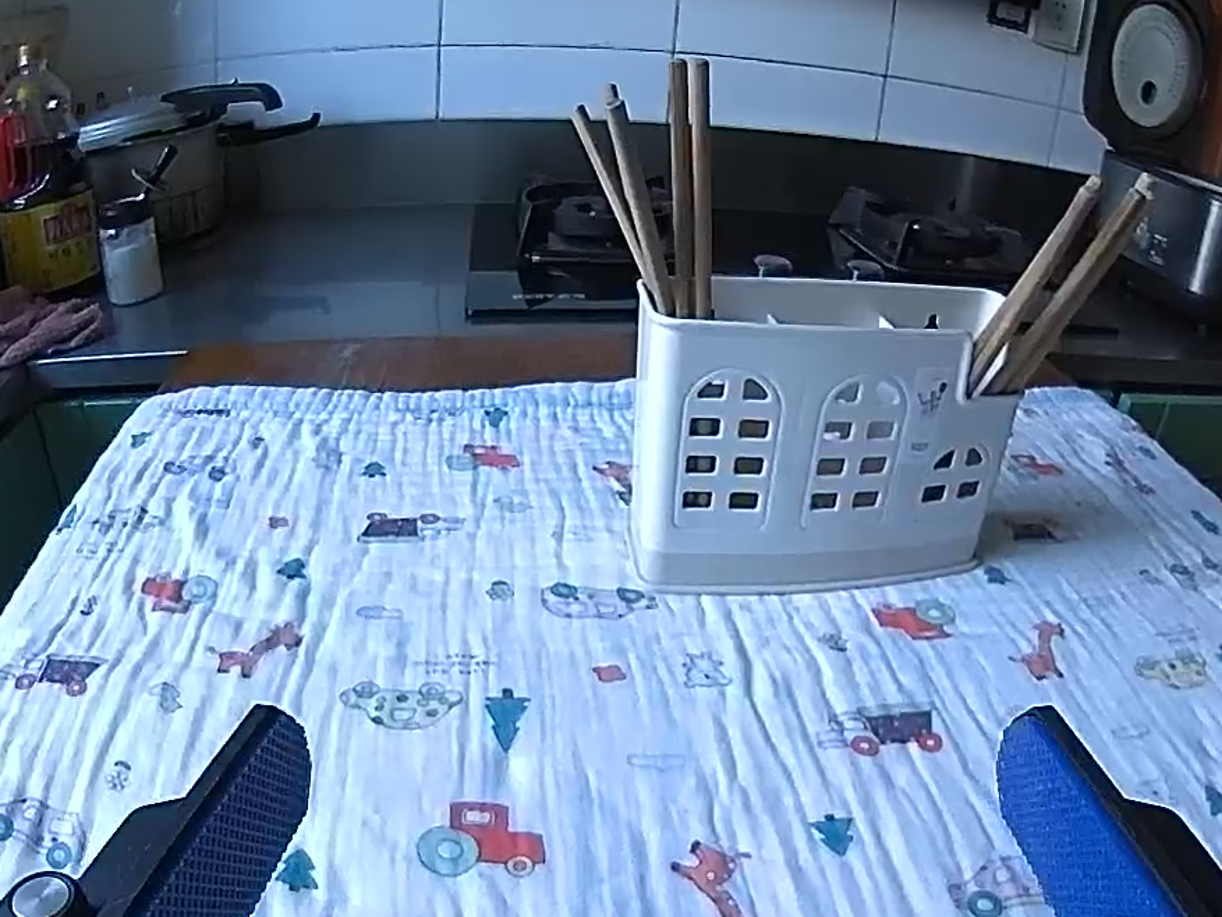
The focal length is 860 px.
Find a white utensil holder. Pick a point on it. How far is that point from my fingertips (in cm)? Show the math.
Where the fingertips would meet: pixel (653, 697), depth ≈ 13.1 cm
White utensil holder: pixel (811, 443), depth ≈ 38.8 cm
Forward = object depth − fingertip depth = 38.8 − 13.1 = 25.7 cm
Right of the fingertips ≈ 7.1 cm
Down from the fingertips ≈ -4.8 cm
Straight-line distance = √(forward² + right² + down²) = √(25.7² + 7.1² + (-4.8)²) = 27.1 cm
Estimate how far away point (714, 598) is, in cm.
42.3
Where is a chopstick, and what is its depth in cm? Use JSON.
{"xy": [1129, 211], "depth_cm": 30.6}
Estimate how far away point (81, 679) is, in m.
0.321
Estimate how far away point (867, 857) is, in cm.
28.8
